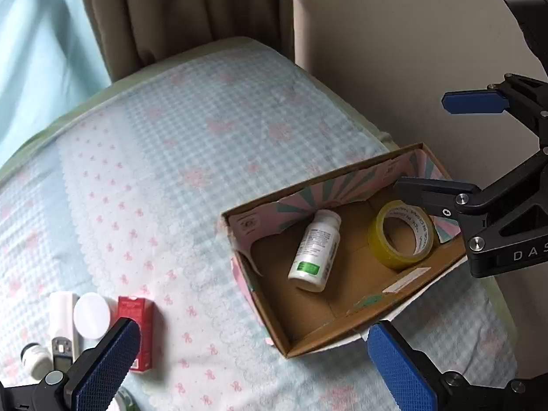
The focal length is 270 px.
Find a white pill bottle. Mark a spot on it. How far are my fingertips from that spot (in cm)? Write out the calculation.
Where the fingertips would meet: at (255, 316), depth ≈ 13.1 cm
White pill bottle: at (315, 251), depth ≈ 33.4 cm
Ahead = object depth - fingertip depth = 33.4 - 13.1 = 20.3 cm
Right of the fingertips ≈ 7.5 cm
Down from the fingertips ≈ -2.8 cm
Straight-line distance = √(ahead² + right² + down²) = √(20.3² + 7.5² + (-2.8)²) = 21.8 cm
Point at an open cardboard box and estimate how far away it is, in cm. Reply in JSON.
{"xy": [299, 314], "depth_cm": 35.4}
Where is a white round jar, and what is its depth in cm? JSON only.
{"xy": [93, 316], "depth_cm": 32.7}
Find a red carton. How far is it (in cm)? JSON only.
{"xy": [142, 313], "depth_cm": 33.4}
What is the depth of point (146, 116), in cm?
49.2
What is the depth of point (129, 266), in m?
0.39
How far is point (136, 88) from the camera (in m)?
0.51
